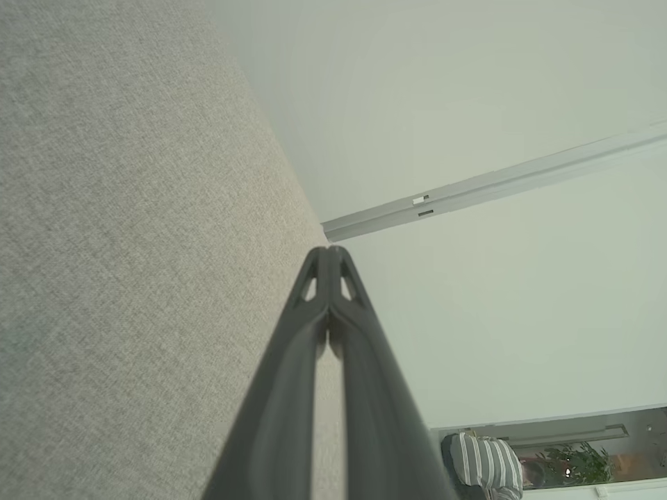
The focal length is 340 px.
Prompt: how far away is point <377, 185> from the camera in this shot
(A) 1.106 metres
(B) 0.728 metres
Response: B

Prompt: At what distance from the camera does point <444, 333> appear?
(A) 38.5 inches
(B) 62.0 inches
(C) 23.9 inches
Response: A

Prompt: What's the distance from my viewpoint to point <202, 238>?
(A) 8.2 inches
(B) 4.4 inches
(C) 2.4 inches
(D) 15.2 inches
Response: A

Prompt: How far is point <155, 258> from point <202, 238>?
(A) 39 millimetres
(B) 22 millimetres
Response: A

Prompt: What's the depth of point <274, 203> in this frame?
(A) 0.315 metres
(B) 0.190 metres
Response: A

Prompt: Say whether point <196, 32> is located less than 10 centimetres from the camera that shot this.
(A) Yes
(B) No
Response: B

